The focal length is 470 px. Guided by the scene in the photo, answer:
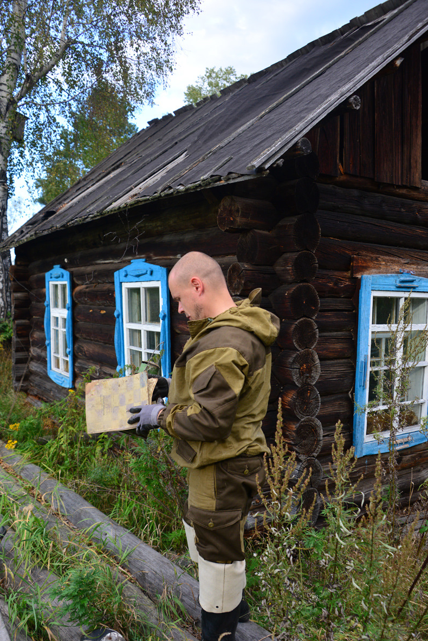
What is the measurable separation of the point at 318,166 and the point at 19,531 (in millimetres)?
3439

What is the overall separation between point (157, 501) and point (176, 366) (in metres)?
1.80

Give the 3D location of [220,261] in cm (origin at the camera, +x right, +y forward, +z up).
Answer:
(5, 400, 51)

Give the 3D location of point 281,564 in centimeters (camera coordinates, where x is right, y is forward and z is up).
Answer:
(30, 203, -107)

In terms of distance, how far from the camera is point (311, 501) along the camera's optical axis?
3703mm

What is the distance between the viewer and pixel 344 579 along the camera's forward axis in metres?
2.26

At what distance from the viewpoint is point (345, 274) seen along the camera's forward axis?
4032 millimetres

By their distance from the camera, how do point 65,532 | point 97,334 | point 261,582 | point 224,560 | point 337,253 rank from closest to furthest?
point 224,560
point 261,582
point 65,532
point 337,253
point 97,334

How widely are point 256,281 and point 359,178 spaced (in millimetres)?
1418

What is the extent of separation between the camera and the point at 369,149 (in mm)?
4088

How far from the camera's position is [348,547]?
7.00 ft

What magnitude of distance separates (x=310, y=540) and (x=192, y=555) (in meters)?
0.81

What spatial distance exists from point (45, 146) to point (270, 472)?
513 inches

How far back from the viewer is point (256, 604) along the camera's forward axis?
9.52 ft

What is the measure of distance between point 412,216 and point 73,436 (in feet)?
14.2

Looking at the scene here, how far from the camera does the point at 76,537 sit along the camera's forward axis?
3.29 meters

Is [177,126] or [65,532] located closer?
[65,532]

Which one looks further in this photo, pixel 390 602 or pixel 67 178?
pixel 67 178

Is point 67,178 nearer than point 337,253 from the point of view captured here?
No

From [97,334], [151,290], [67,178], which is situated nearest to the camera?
[151,290]

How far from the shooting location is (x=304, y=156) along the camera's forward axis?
3.60m

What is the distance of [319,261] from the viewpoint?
12.6ft

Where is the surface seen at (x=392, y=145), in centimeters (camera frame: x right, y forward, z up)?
(163, 427, 159)
